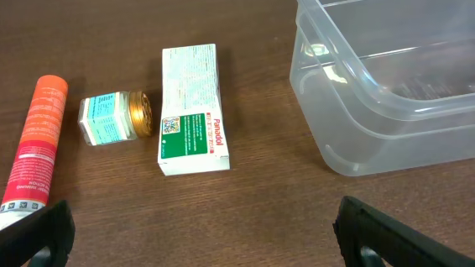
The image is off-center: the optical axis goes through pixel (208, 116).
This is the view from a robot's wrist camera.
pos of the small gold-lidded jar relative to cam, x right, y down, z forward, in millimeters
(-74, 1, 212)
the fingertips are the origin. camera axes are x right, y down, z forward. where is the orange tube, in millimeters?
(-136, -7, 114)
